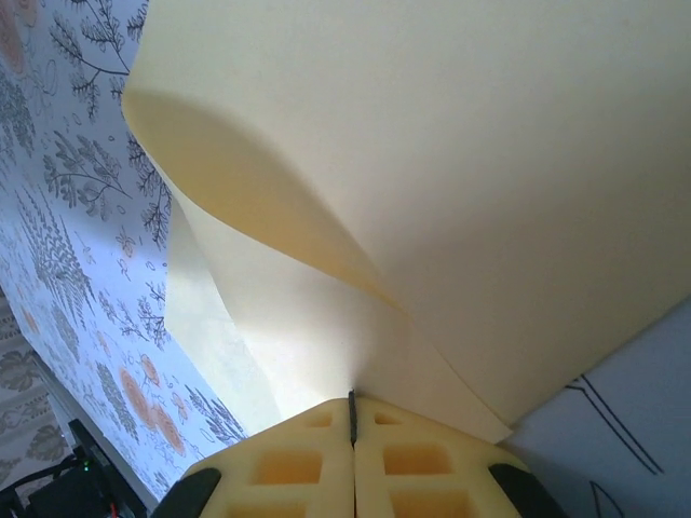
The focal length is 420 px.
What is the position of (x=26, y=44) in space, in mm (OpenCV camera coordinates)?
(-126, -83, 163)

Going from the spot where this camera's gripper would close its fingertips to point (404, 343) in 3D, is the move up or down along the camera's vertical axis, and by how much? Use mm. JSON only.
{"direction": "up", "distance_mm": 21}

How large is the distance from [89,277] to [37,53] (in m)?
0.111

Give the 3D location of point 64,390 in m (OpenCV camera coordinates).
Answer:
(-0.341, 0.158, 0.499)

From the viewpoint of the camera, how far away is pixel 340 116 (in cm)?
6.9

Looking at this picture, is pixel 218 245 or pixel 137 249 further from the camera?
pixel 137 249

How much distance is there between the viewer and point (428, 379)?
0.241 feet

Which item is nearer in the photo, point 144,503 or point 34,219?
point 34,219

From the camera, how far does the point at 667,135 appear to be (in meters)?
0.041

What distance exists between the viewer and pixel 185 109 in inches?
3.87

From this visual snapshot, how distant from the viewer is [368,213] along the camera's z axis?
0.071 metres

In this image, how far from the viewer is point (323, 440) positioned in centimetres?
7.1

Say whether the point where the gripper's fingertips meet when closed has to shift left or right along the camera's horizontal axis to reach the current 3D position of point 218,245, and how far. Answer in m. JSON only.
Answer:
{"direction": "left", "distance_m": 0.034}

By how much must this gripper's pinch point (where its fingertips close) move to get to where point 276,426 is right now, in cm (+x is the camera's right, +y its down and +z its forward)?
(-1.4, -0.5, -1.7)

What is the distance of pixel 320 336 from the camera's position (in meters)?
0.090

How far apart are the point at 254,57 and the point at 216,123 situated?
0.064 feet

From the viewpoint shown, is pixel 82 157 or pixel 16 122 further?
pixel 16 122

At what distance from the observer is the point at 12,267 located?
0.428 meters

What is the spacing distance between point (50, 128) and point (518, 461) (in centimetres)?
21.2

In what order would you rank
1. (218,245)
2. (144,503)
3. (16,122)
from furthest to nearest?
(144,503) → (16,122) → (218,245)

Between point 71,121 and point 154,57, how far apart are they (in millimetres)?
81

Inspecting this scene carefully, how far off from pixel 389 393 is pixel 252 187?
5.1 centimetres

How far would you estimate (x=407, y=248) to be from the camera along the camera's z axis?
0.068 meters

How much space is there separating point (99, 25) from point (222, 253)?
0.075 m

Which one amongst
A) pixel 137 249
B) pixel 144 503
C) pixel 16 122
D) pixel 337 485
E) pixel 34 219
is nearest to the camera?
pixel 337 485

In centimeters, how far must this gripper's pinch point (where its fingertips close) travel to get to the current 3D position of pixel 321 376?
1.2

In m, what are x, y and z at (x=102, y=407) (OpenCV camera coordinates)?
(-0.204, 0.123, 0.344)
